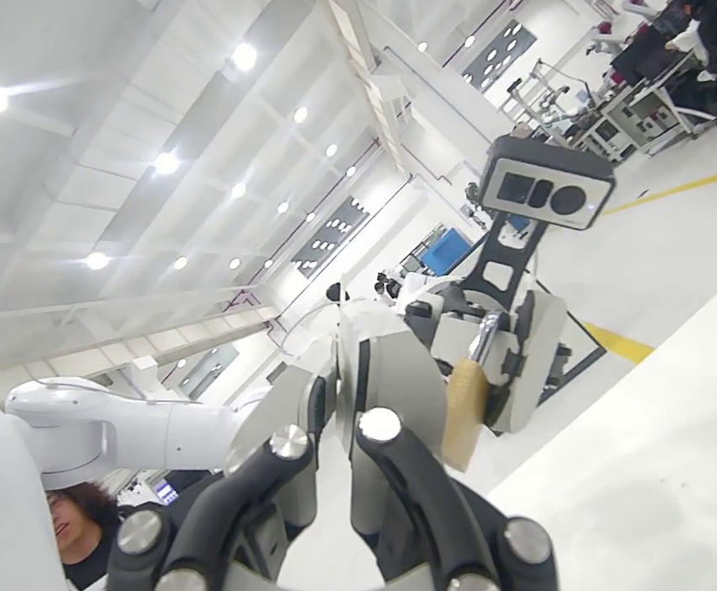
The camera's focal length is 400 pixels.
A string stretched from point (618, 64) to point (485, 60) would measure 2.42 m.
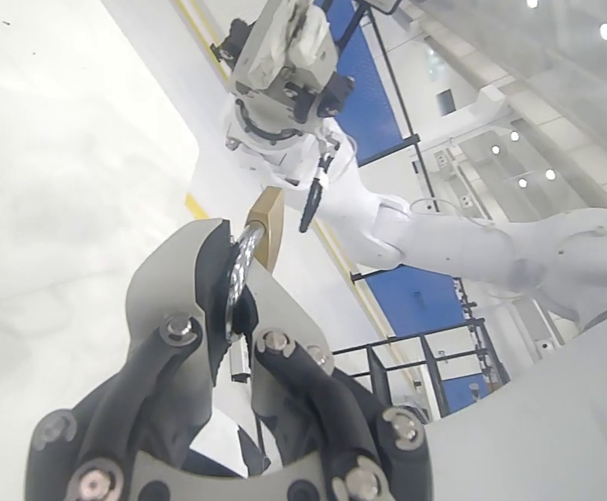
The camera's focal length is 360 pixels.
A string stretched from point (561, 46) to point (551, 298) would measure 6.73 m.
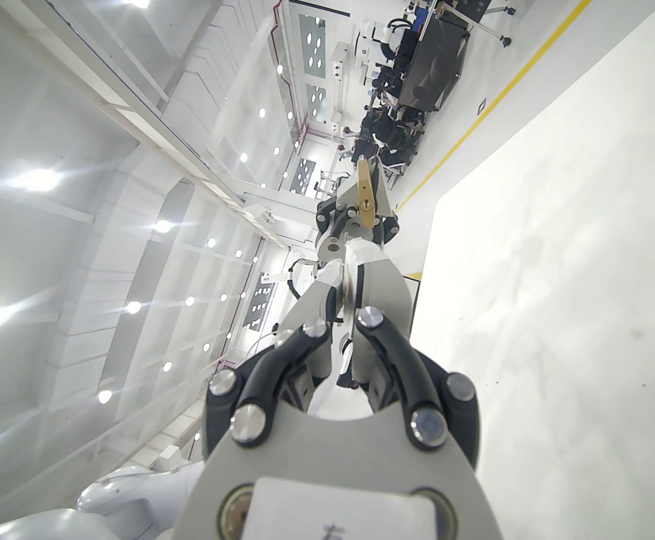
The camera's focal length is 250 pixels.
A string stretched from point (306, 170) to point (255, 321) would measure 4.95 m.
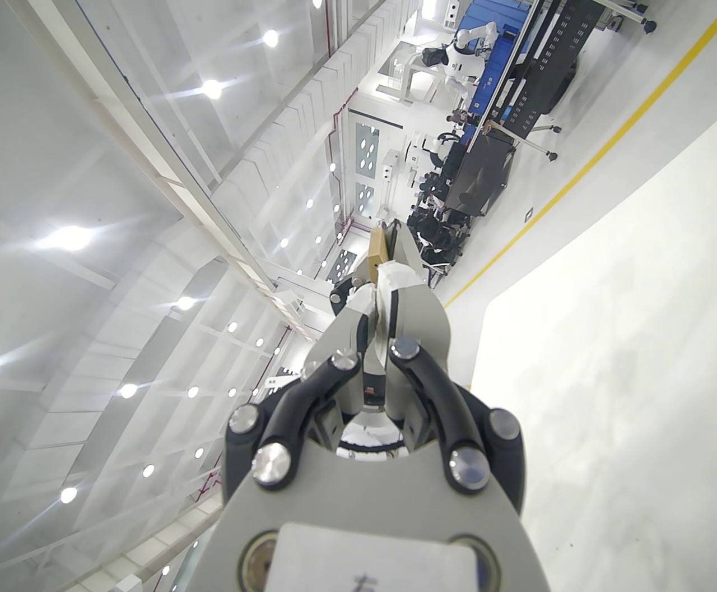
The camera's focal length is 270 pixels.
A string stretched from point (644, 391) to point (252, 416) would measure 0.35 m.
